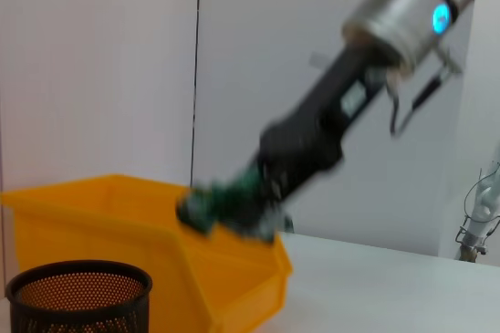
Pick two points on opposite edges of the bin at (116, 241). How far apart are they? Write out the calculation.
True size ≈ 24.1 cm
Opposite edges: (5, 192), (260, 324)
Apparent size = √((260 − 5)² + (324 − 192)²) = 287 px
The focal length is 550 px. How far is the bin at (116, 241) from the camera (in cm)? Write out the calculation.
Depth = focal length × true size ÷ apparent size = 550 × 24.1 ÷ 287 = 46.2 cm
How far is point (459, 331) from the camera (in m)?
0.552
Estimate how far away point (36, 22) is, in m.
0.546
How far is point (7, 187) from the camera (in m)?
0.541
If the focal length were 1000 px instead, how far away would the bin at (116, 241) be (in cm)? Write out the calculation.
Depth = focal length × true size ÷ apparent size = 1000 × 24.1 ÷ 287 = 84.0 cm
